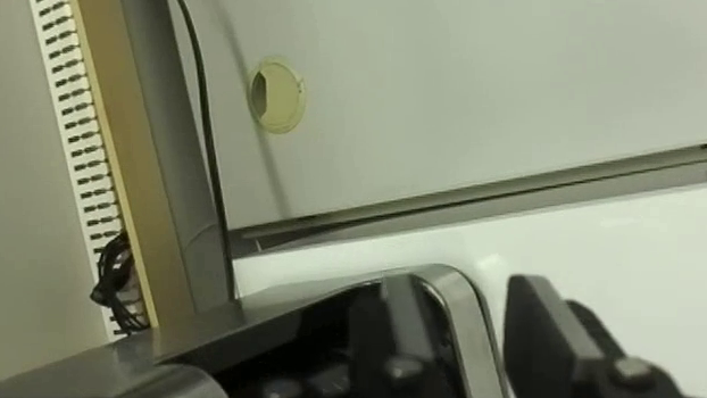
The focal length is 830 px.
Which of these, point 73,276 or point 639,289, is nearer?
point 639,289

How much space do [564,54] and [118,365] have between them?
0.402m

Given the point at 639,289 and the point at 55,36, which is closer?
the point at 639,289

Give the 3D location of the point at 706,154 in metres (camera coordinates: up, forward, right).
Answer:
(0.030, 0.586, 0.241)

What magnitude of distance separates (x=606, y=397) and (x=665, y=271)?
0.363 metres

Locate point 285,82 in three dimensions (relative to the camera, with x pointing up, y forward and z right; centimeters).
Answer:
(11.0, 79.3, -6.5)

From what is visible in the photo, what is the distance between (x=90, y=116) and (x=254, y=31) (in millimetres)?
183

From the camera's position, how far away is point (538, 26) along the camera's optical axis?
647 mm

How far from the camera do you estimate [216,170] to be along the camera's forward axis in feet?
2.777

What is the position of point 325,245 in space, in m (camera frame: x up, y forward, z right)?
(-0.035, 0.622, -0.021)

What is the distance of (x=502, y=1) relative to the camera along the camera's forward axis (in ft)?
2.167

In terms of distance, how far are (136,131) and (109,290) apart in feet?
0.465

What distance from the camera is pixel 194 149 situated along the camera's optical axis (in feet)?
2.765

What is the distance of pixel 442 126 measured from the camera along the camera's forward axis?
698mm

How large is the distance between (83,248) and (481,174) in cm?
36.0

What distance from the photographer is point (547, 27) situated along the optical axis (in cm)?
64.2

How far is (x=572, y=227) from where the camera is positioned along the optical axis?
19.42 inches

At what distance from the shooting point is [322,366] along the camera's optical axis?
0.480 m

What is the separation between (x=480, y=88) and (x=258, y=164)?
247 mm

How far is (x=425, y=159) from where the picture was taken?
70.9 cm

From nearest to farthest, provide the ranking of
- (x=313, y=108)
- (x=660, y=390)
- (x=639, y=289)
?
(x=660, y=390) → (x=639, y=289) → (x=313, y=108)

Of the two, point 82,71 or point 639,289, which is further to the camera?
point 82,71

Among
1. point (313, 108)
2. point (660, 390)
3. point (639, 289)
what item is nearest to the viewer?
point (660, 390)
